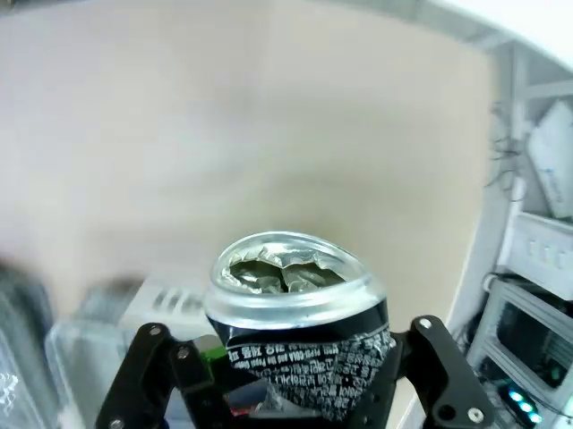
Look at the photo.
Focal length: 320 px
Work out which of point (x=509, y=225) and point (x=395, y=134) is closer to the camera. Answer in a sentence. Between point (x=509, y=225) and point (x=395, y=134), the lens is nearest to point (x=395, y=134).
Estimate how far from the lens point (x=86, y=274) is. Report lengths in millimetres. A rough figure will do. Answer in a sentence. Measured from the camera, point (x=86, y=274) is 297 millimetres away.
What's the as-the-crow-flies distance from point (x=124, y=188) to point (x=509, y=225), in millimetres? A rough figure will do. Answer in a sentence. Point (x=124, y=188) and point (x=509, y=225) are 1486 millimetres apart.
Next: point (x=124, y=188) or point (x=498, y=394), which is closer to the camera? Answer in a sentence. Depth-wise, of point (x=124, y=188) and point (x=498, y=394), the nearer is point (x=124, y=188).
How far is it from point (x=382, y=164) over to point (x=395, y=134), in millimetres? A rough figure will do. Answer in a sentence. Point (x=382, y=164) and point (x=395, y=134) sit about 32 millimetres from each other.
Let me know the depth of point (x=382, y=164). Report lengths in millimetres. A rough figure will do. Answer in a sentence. The distance between the lens and point (x=382, y=164) is 293 millimetres.
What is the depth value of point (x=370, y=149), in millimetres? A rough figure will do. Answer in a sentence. Relative to the camera, point (x=370, y=149) sits at a depth of 289 millimetres.
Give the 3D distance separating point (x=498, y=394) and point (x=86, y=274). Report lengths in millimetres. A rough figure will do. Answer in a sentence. The distance separating point (x=498, y=394) and point (x=86, y=274) is roughly 1746 millimetres.
